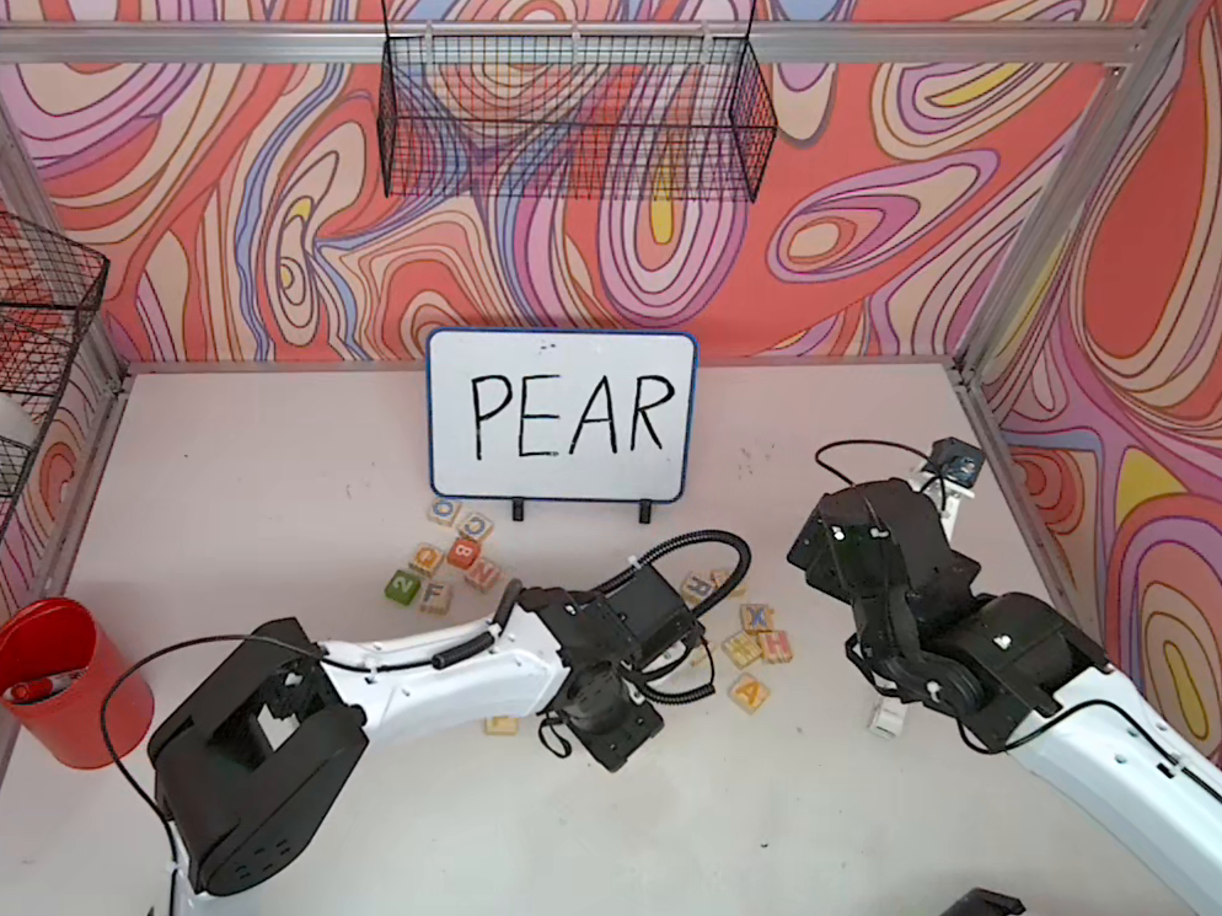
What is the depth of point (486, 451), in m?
1.046
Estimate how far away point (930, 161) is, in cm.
104.6
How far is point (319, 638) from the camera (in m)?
0.512
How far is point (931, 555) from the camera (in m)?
0.558
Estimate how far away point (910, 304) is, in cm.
120.1
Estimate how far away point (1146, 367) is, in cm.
93.1
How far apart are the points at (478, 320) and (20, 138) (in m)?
0.571
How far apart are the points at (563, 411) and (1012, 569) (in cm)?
55.2
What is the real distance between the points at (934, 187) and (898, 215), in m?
0.051
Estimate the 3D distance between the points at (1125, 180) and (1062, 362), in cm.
21.3
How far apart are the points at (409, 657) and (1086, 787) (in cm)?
37.4
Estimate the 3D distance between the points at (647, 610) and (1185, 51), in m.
0.785
